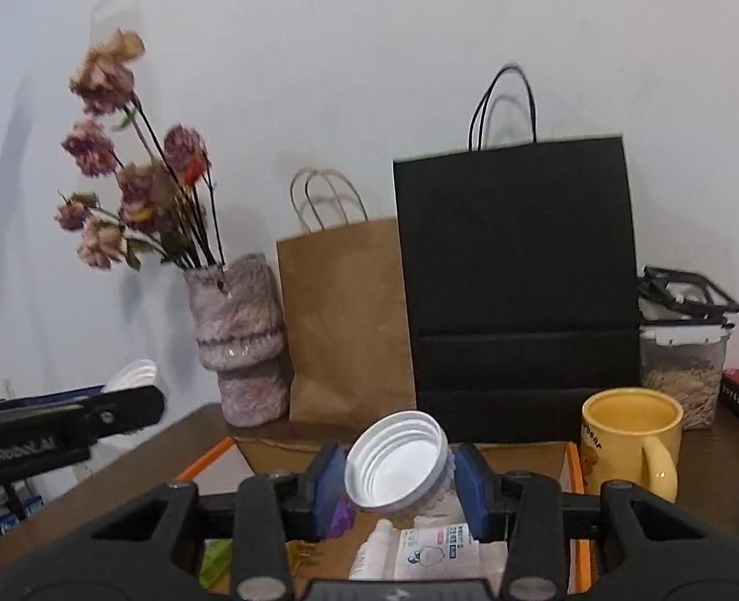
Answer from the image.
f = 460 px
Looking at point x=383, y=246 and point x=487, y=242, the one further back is point x=383, y=246.
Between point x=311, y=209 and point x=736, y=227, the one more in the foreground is point x=736, y=227.
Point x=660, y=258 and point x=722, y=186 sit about 132mm from each other.
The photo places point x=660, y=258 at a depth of 491mm.
